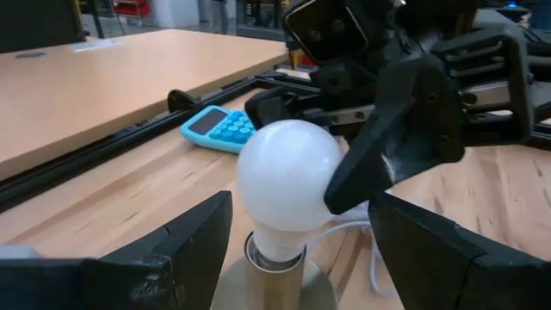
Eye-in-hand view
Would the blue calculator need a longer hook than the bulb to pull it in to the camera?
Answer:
yes
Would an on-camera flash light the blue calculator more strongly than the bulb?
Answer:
no
